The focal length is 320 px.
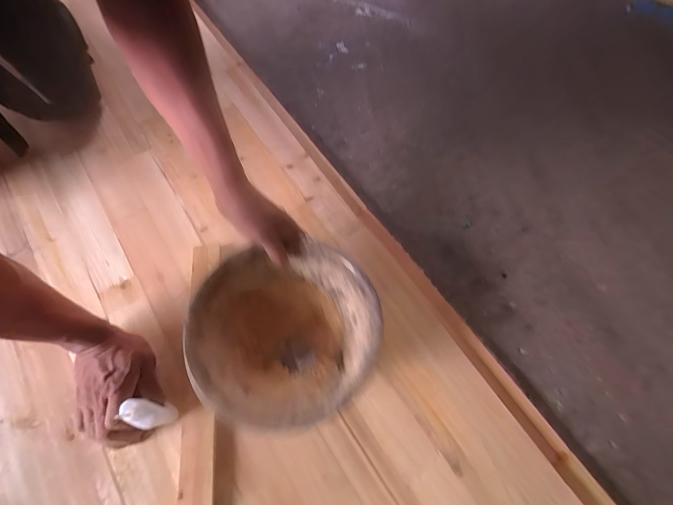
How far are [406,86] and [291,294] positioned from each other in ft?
2.05

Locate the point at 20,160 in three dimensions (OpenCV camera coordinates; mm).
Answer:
(-589, -172, 605)

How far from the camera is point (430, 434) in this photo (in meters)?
0.46

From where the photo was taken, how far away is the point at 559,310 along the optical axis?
0.58m

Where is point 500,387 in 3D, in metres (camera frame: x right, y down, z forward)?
(0.251, 0.207, 0.497)

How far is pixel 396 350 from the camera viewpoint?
50.1cm

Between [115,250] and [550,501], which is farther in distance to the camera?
[115,250]

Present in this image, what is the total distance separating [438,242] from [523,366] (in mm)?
249

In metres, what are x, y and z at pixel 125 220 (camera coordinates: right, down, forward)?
(-0.365, -0.055, 0.560)

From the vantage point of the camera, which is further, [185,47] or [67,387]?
[67,387]

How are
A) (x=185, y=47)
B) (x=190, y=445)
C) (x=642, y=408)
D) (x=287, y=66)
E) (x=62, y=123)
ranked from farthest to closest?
(x=287, y=66) > (x=62, y=123) > (x=642, y=408) > (x=190, y=445) > (x=185, y=47)

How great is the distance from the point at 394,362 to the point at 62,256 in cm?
56.8

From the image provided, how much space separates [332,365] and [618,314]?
0.52 m

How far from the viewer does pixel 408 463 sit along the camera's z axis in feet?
1.44

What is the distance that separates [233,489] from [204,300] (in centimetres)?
24.3

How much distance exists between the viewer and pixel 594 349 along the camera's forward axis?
0.56 meters

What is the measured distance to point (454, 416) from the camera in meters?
0.47

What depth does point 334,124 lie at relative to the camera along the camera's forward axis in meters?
0.73

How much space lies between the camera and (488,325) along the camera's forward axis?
1.822ft

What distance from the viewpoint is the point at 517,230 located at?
62.7 cm

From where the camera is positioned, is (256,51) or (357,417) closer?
(357,417)

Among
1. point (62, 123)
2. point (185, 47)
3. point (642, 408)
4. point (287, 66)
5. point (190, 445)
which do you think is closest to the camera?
point (185, 47)

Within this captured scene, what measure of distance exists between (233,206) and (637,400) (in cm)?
70.4
